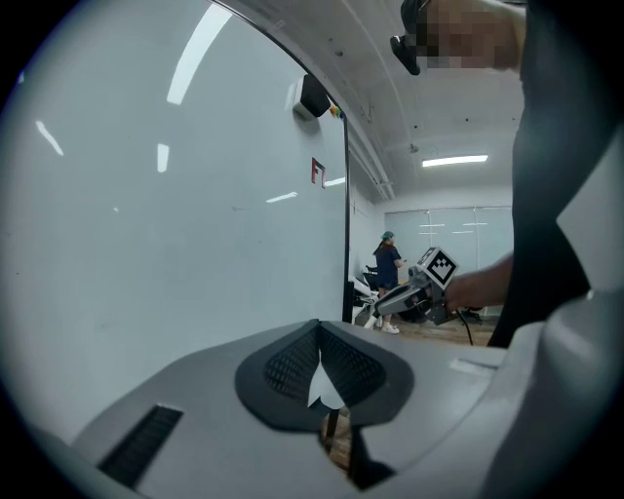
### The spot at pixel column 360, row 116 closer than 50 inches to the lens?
No

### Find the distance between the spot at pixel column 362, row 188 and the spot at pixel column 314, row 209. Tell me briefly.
They're about 129 inches apart.

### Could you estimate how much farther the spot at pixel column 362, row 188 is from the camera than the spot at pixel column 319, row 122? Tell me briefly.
Something like 110 inches.

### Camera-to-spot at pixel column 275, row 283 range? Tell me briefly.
Somewhere near 8 inches.

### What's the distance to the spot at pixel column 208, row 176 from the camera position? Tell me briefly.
Maybe 5 inches.

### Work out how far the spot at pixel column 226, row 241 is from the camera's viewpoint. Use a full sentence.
The camera is 6 inches from the spot at pixel column 226, row 241.

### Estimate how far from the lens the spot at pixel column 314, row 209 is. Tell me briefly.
Its depth is about 11 inches.

